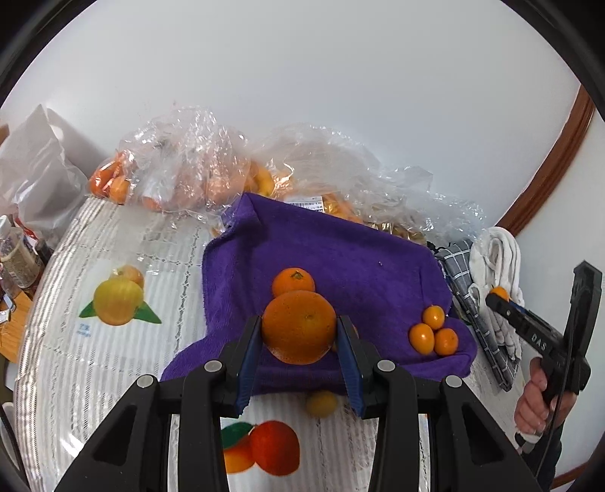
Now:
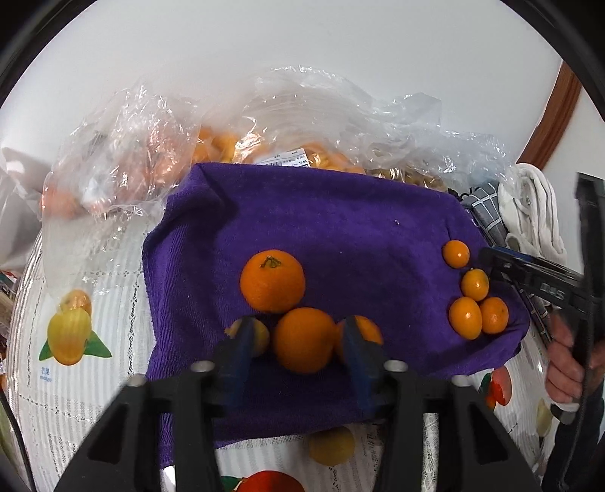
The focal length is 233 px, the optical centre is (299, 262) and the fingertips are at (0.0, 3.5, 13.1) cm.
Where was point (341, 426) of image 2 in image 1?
[329, 388]
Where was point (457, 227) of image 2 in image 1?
[427, 274]
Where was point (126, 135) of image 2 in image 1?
[191, 152]
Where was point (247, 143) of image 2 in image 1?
[283, 185]
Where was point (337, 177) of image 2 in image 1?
[342, 223]
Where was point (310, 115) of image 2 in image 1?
[331, 171]
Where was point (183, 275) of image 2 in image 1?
[235, 274]
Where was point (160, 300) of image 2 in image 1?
[215, 289]
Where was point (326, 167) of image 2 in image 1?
[335, 213]
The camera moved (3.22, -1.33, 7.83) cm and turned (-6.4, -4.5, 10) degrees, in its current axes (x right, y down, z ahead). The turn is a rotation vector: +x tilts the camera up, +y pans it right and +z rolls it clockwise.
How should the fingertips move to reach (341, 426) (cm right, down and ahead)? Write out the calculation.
Same point in image 1: (329, 388)
Lens distortion: too large to triangulate
Depth by eye: about 10.7 cm
Right of the camera: about 2.4 cm
Down from the camera: about 9.3 cm
From the fingertips = (right, down, depth) - fingertips = (2.4, 9.3, 10.7) - (0.0, 3.5, 13.1) = (2.4, 5.8, -2.4) cm
Between the fingers? no
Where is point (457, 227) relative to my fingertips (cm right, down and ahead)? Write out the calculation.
Same point in image 1: (427, 274)
Lens distortion: too large to triangulate
Depth by eye: about 25.3 cm
Right of the camera: about 20.9 cm
Down from the camera: about -4.7 cm
From the fingertips = (right, down, depth) - fingertips = (20.9, -4.7, 25.3) - (0.0, 3.5, 13.1) = (20.9, -8.2, 12.2) cm
Between the fingers? no
